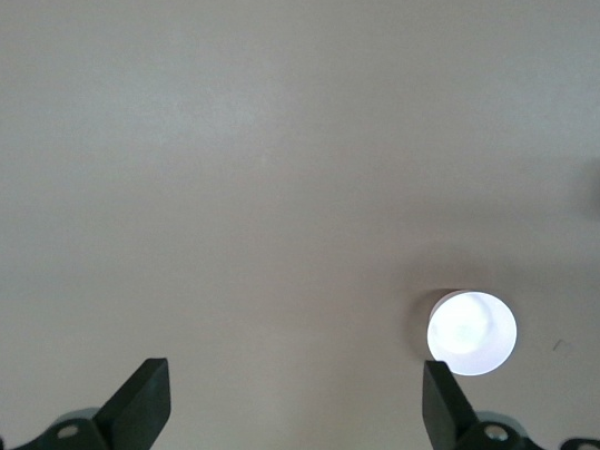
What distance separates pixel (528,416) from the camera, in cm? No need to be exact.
61 centimetres
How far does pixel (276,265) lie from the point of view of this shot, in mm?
612 millimetres
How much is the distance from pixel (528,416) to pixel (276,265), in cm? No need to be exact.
43 centimetres
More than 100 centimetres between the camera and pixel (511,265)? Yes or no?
no
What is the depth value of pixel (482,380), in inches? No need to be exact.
24 inches
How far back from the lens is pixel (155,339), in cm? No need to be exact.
65 centimetres
